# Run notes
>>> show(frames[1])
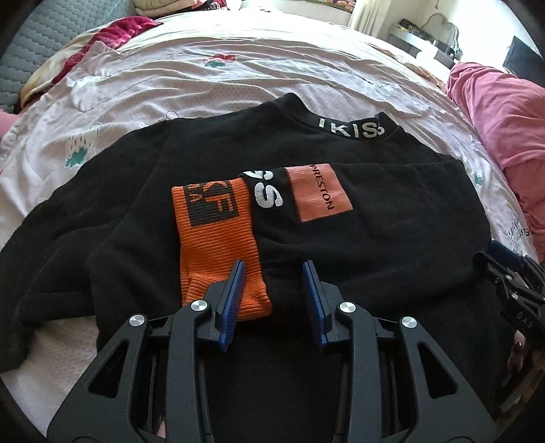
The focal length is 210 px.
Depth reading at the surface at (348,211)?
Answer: 5.8 inches.
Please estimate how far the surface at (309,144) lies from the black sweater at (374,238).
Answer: 4.0 inches.
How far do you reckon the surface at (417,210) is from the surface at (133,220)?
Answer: 9.0 inches.
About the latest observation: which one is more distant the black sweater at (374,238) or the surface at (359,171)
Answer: The surface at (359,171).
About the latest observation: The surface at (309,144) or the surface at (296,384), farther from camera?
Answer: The surface at (309,144).
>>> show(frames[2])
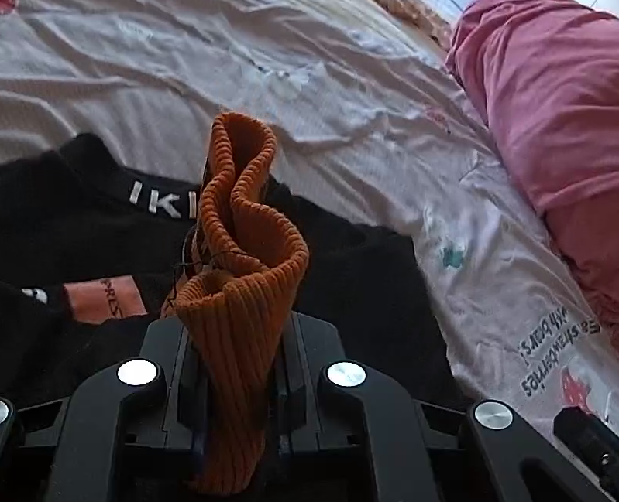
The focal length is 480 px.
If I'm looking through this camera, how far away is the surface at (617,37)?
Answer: 23.1 inches.
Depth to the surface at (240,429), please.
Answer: 3.5 inches.
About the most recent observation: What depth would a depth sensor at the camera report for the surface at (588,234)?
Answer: 23.2 inches.
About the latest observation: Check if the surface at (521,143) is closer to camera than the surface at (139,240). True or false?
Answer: False.
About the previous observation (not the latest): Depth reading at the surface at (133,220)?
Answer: 4.3 inches.
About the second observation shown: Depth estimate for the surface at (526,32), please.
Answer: 27.8 inches.
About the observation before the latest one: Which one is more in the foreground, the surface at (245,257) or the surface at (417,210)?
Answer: The surface at (245,257).
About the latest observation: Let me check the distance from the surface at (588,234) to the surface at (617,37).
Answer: 12.6 inches.
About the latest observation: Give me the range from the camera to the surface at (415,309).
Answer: 14.6 inches.
